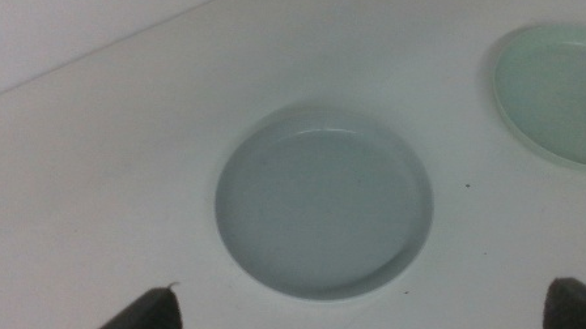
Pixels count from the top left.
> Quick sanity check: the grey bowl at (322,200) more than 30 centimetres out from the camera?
Yes
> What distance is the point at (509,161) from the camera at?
54.5 centimetres.
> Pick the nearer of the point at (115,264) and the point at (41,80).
The point at (115,264) is nearer the lens.
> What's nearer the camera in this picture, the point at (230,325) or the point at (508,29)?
Should be the point at (230,325).
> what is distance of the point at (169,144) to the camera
57.2 centimetres.
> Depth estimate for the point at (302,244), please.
Looks like 49.8 centimetres.
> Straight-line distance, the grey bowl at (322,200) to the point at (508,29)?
Approximately 30.6 centimetres.
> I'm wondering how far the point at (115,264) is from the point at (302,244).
Best guess: 15.4 centimetres.
